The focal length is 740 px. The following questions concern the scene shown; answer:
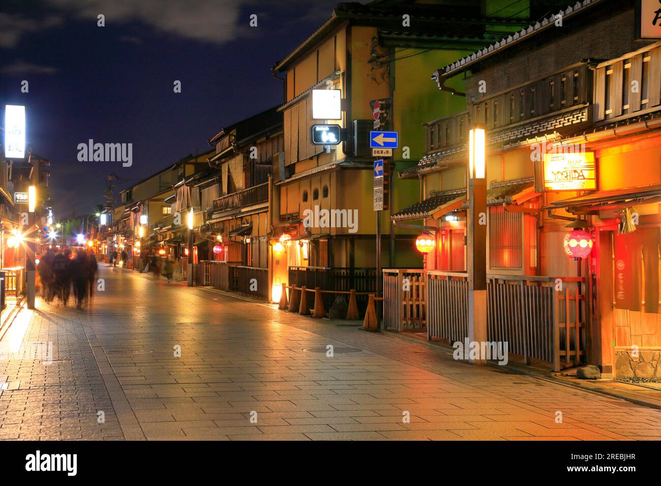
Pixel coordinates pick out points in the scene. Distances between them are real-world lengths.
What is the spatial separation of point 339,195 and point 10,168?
22540 mm

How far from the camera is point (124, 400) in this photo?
33.1 ft

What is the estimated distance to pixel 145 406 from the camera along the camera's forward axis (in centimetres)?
973

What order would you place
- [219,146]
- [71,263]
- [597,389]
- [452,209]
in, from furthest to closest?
[219,146], [71,263], [452,209], [597,389]

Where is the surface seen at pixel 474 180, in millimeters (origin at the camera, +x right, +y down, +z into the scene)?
(2825, -1221, 14461)

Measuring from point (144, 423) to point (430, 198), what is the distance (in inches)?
553

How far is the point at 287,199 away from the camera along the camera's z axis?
3425cm

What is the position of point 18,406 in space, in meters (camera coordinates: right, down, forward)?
(-4.05, 2.12, 9.59)

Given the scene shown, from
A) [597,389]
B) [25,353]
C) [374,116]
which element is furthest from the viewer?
[374,116]

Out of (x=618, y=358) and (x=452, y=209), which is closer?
(x=618, y=358)

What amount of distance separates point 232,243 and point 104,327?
26461 mm

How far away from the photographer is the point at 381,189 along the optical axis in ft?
69.1

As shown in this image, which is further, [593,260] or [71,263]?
[71,263]

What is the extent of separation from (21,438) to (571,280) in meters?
9.17

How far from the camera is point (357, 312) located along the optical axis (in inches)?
940

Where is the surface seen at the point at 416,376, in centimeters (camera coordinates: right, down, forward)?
(148, 230, 1269)

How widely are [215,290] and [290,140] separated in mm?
13049

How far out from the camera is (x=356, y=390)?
11.1 metres

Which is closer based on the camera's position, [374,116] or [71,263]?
[374,116]

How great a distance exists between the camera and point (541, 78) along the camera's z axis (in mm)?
15242

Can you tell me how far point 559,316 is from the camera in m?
12.9

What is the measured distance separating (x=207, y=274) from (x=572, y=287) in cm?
3581

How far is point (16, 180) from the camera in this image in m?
45.8
